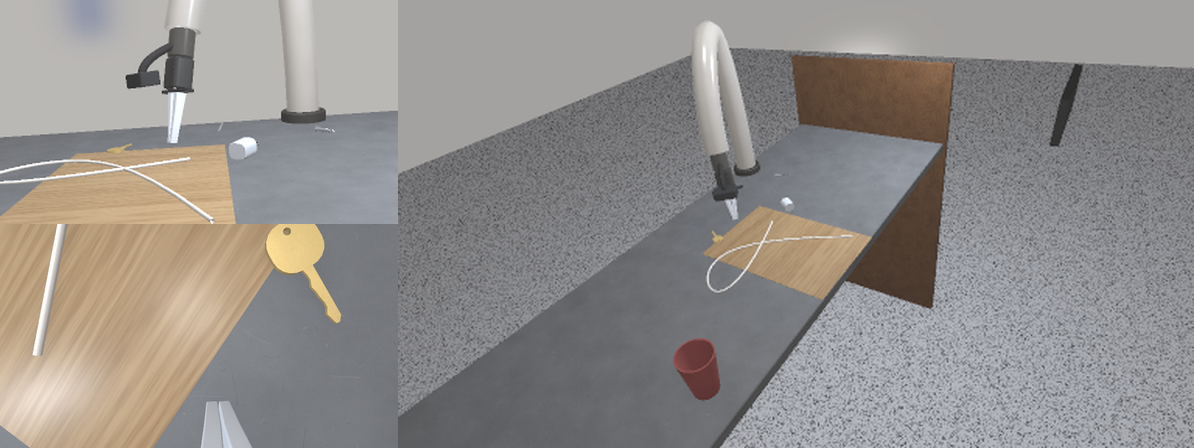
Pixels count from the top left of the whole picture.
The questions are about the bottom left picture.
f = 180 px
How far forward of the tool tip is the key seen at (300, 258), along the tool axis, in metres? The key seen at (300, 258) is 0.017 m ahead.
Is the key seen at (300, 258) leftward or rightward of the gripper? I'm going with right.
